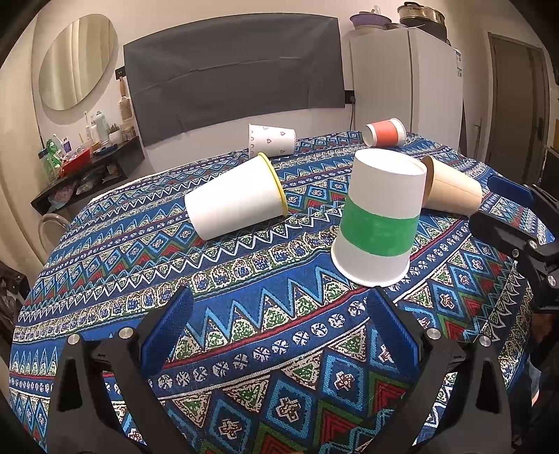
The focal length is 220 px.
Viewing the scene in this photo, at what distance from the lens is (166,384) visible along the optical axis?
0.100 m

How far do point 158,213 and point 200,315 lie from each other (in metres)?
0.201

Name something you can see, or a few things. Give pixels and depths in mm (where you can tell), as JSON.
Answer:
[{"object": "heart-print cup", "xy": [271, 140], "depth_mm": 377}, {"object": "green band", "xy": [379, 220]}, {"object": "orange cup", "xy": [384, 133], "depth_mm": 404}]

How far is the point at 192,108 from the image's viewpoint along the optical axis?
868 mm

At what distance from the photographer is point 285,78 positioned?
2.997ft

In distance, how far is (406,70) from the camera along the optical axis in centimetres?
63.1

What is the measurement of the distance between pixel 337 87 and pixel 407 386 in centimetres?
131.2

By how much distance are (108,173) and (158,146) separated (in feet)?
1.001

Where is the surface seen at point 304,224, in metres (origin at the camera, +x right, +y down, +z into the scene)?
(0.027, -0.003, 0.227)

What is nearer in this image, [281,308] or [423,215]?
[281,308]

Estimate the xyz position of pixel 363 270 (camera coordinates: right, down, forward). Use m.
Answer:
(0.063, 0.032, 0.151)

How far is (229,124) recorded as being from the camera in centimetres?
97.5

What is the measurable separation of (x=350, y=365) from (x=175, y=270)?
0.170 metres

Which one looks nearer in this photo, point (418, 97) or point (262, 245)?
point (262, 245)

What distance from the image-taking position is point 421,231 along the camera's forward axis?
0.650ft

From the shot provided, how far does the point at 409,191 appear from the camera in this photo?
0.113 m

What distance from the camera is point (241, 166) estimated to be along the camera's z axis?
7.95 inches

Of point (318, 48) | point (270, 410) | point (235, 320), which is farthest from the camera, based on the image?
point (318, 48)
